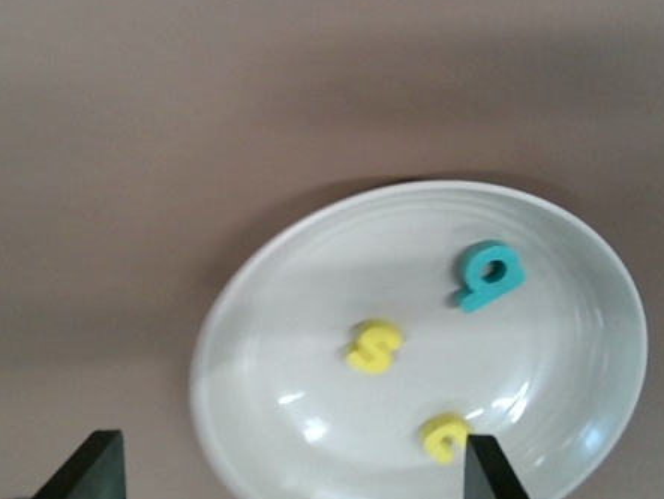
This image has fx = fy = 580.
Comparing how far the spot at 120,47 and the beige plate at 261,325 are from the camera, the farther is the beige plate at 261,325.
Seen from the camera, the spot at 239,316 lies at a depth of 0.248 metres.
The spot at 18,304 sits 0.257 metres from the camera.
In this image, the depth of the spot at 349,152 is roughly 0.234 metres.
Measured from the camera, the spot at 358,123 is 0.229 metres away.
The spot at 349,152 and the spot at 18,304 are 0.161 metres apart.
